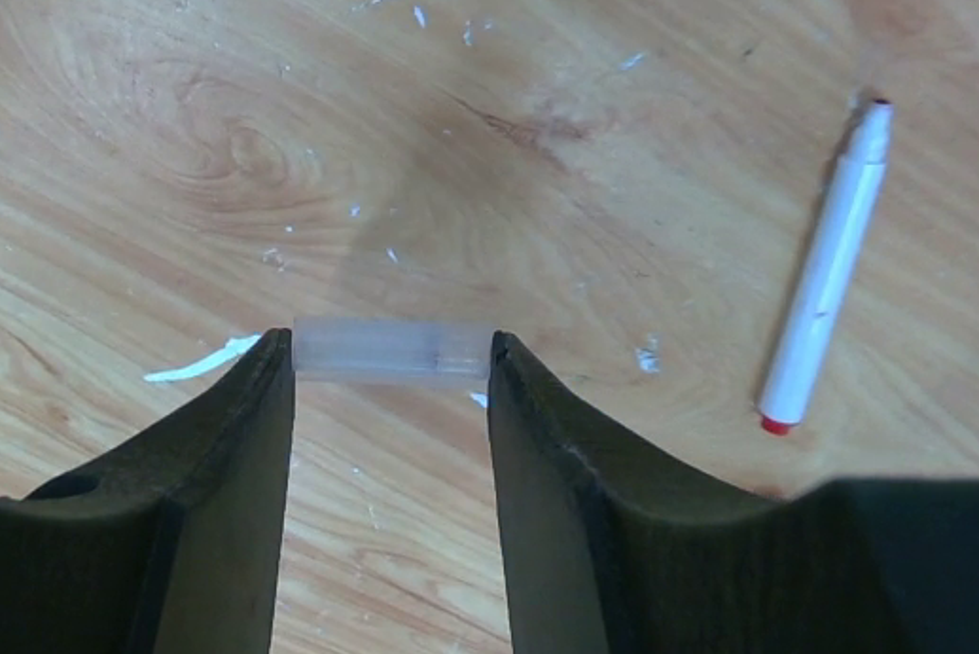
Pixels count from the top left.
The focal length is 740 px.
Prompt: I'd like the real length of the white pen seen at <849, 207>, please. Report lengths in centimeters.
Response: About 8.3 cm.

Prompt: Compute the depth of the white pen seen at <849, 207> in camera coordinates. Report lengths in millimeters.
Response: Close to 160 mm.

